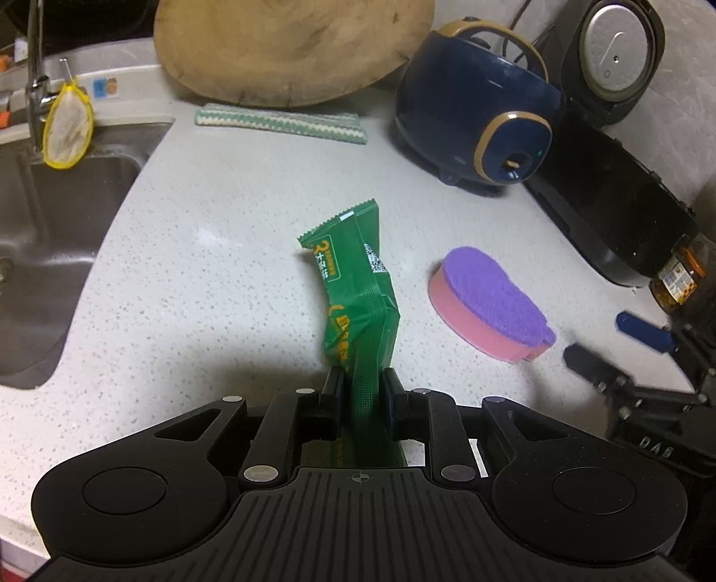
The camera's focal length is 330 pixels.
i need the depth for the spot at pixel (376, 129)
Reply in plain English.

From the viewpoint of this photo, the spot at pixel (376, 129) is 19.1in away.

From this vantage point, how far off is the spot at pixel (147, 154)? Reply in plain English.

The spot at pixel (147, 154) has a depth from the camera of 13.2in.

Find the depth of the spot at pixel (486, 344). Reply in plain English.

Relative to the camera, the spot at pixel (486, 344) sits at a depth of 9.4in.

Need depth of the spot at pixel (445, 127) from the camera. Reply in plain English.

From the viewpoint of this photo, the spot at pixel (445, 127) is 13.9in away.

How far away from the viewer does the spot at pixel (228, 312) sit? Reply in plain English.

The distance from the camera to the spot at pixel (228, 312) is 8.2in.

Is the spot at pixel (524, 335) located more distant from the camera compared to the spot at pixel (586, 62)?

no

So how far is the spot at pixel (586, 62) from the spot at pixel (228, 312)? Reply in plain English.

The Euclidean distance from the spot at pixel (586, 62) to the spot at pixel (228, 312) measures 26.2in.

